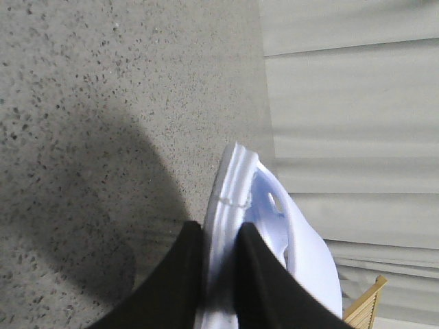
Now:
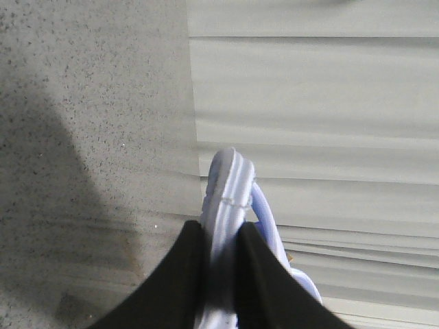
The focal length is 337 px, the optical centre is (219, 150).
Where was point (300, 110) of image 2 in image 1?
[387, 119]
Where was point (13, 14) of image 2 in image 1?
[127, 60]
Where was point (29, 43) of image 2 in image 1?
[139, 83]
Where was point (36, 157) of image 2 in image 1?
[146, 182]
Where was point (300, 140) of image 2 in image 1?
[388, 151]
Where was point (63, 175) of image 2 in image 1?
[167, 197]
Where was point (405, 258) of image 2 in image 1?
out of view
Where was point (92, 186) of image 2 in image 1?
[189, 206]
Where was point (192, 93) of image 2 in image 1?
[269, 111]
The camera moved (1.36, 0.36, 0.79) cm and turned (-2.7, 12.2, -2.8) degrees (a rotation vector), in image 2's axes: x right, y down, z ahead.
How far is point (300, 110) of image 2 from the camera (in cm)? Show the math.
Match in image 1: (387, 119)
Lens distortion: small
Corrected for the turn = (387, 119) rotated by (2.7, -12.2, 2.8) degrees = (307, 112)
Shift in x = 307 − 300 = 7 px, too small to triangulate
Depth by eye ≈ 68.7 cm
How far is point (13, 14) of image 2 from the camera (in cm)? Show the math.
Match in image 1: (127, 60)
Lens distortion: small
Corrected for the turn = (127, 60) rotated by (2.7, -12.2, 2.8) degrees = (47, 27)
Shift in x = 47 − 13 = 34 px
Pixels from centre = 47 − 219 = -172 px
Depth = (focal length × move right − pixels from centre × move ahead) / shift = (337 × 1.36 − (-172) × 0.79) / 34 = (458.32 − (-135.88)) / 34 = 594.2 / 34 = 17.5 cm
